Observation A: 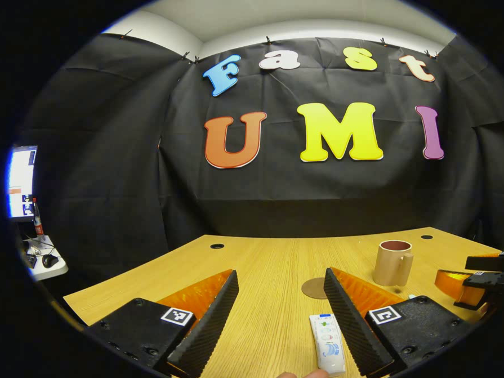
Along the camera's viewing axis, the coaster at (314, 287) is 0.299 meters out.
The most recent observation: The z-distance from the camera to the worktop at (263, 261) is 0.463 meters.
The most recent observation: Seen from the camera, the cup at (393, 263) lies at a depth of 0.231 meters.
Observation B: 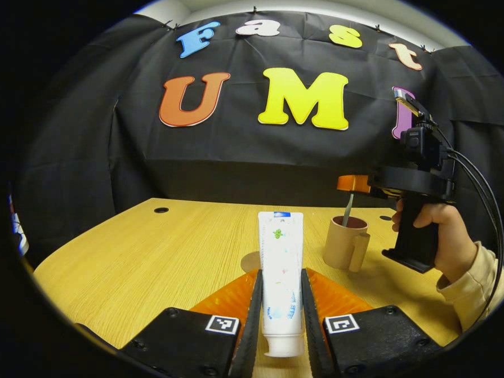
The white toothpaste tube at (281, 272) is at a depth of 0.119 meters.
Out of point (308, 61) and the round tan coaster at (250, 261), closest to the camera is the round tan coaster at (250, 261).
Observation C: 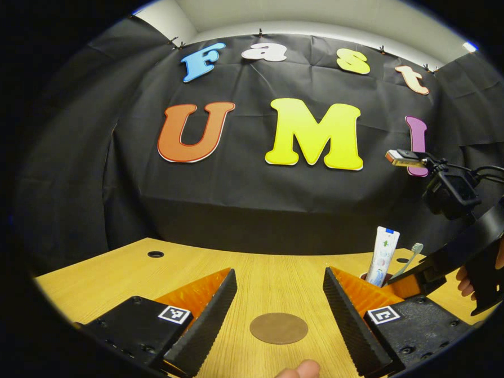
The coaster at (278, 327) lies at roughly 0.194 meters from the camera.
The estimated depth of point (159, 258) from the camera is 0.422 meters.
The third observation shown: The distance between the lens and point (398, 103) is 0.518 meters.
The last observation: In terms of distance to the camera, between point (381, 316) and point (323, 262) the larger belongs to point (323, 262).
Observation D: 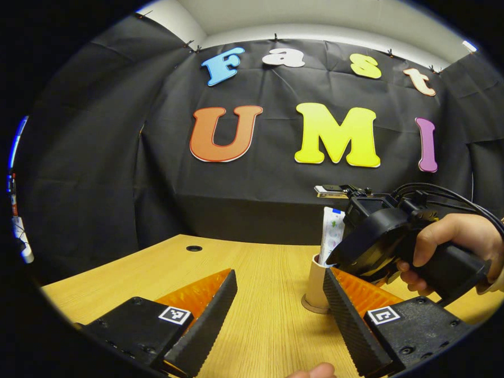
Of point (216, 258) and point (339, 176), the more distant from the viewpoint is point (339, 176).
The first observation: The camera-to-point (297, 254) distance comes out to 0.500 meters.
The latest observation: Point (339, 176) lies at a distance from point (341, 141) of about 0.159 meters.
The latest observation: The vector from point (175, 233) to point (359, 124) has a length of 0.895 meters.
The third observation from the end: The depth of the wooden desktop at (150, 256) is 0.296 meters.
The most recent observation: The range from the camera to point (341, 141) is 0.601 meters.
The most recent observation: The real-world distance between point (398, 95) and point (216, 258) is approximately 1.119 meters.
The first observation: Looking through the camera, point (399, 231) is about 0.558 meters away.
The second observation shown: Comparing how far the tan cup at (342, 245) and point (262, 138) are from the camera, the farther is point (262, 138).
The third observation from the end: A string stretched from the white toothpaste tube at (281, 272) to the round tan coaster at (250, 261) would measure 0.211 meters.
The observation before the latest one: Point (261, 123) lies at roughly 0.589 meters from the camera.
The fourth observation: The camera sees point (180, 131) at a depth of 0.660 meters.
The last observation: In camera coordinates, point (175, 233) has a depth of 0.667 meters.
